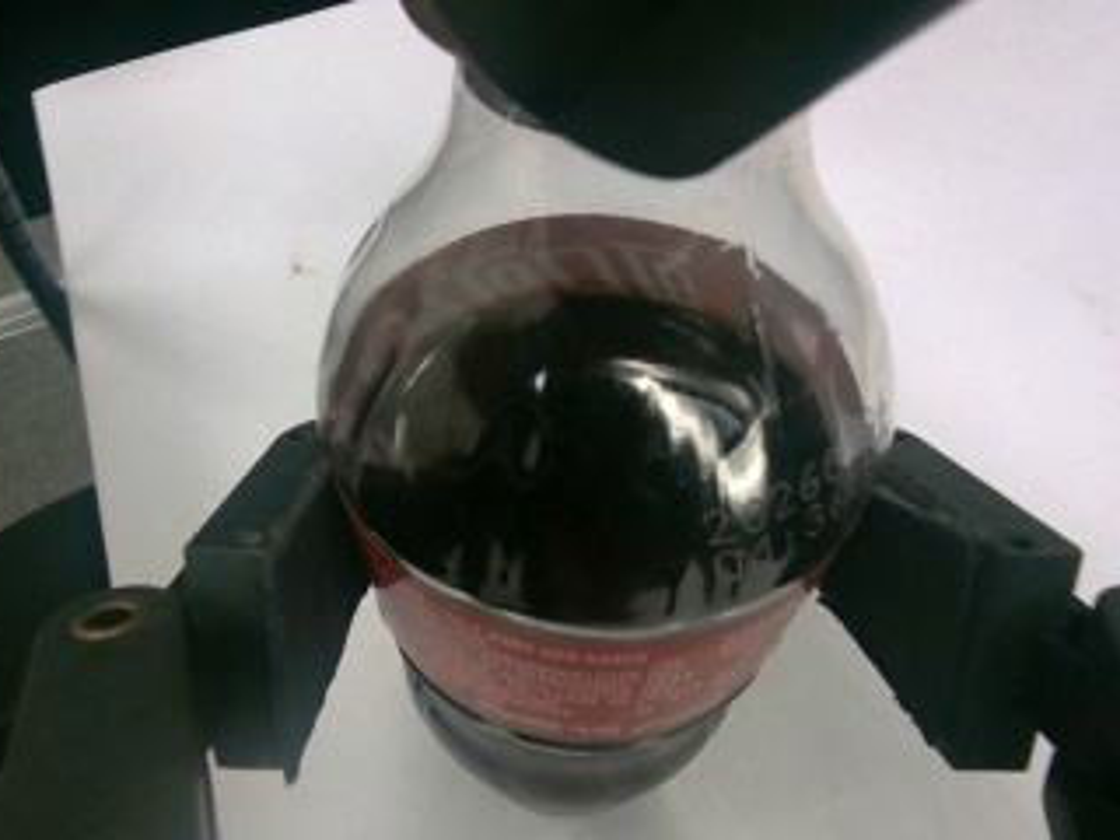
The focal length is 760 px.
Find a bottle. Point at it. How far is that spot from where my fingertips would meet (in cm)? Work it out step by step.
Where the fingertips would meet: pixel (579, 478), depth ≈ 11.2 cm
Bottle: pixel (607, 383), depth ≈ 6.7 cm
Forward = object depth − fingertip depth = 6.7 − 11.2 = -4.5 cm
Right of the fingertips ≈ -0.1 cm
Down from the fingertips ≈ -1.2 cm
Distance = √(forward² + right² + down²) = √((-4.5)² + (-0.1)² + (-1.2)²) = 4.7 cm
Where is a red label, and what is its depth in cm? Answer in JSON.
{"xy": [568, 687], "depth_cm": 7.9}
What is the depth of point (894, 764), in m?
0.168
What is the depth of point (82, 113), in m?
0.355
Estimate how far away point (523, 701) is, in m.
0.084
